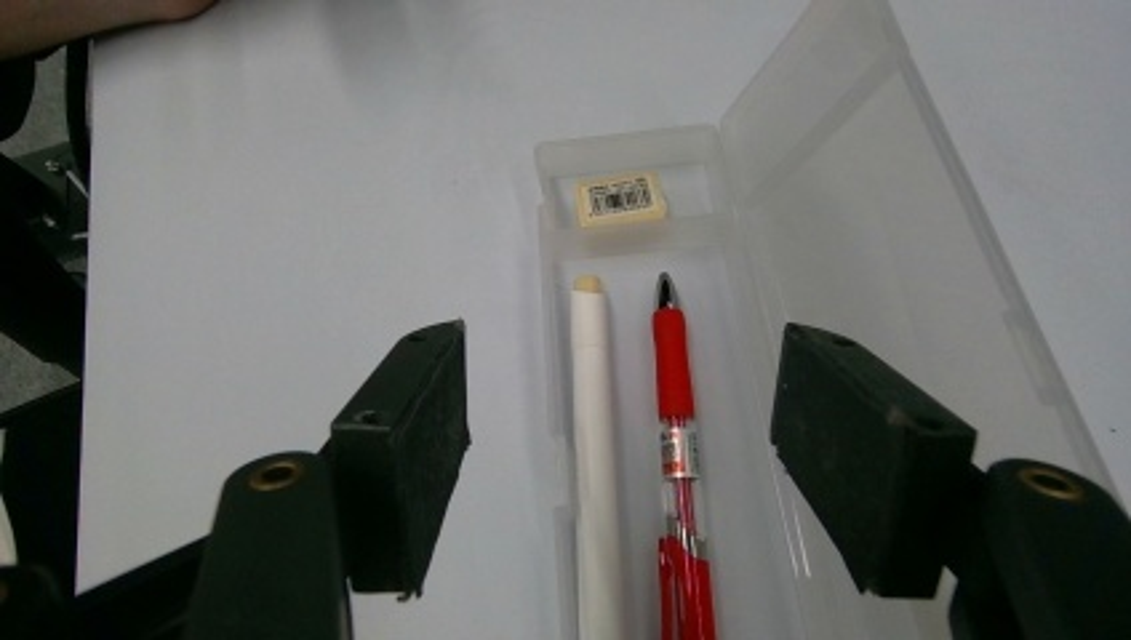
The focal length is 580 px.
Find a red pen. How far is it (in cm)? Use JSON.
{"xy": [684, 569], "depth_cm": 16.7}
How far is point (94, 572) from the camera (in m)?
0.191
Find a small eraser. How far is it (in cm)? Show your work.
Pixel: (617, 198)
Edges: (576, 203), (663, 194)
Size in pixels = sqrt((663 - 576)**2 + (203 - 194)**2) = 87 px
Real size ~ 3.3 cm
Depth = focal length * real size / size in pixels = 580 * 3.3 / 87 = 22.0 cm
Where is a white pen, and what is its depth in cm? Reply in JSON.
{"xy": [596, 438], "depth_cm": 19.4}
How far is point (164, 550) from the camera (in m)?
0.192
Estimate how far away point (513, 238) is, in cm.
23.2
